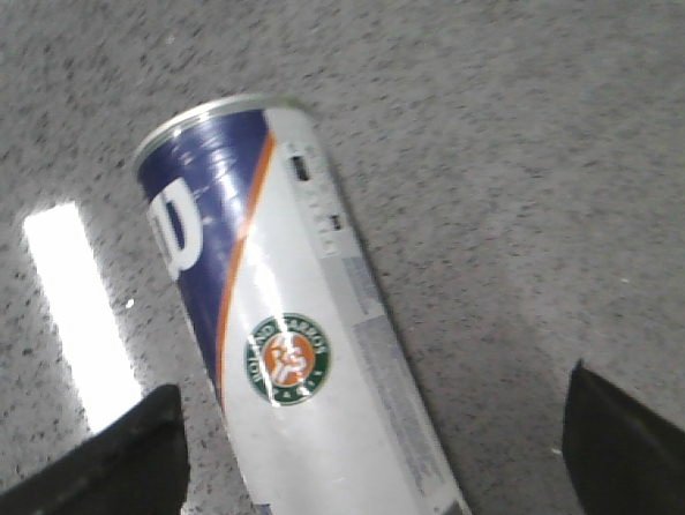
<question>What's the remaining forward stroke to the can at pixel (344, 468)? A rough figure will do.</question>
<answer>2 in</answer>
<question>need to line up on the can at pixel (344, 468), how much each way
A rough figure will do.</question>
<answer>left 0 in and down 2 in</answer>
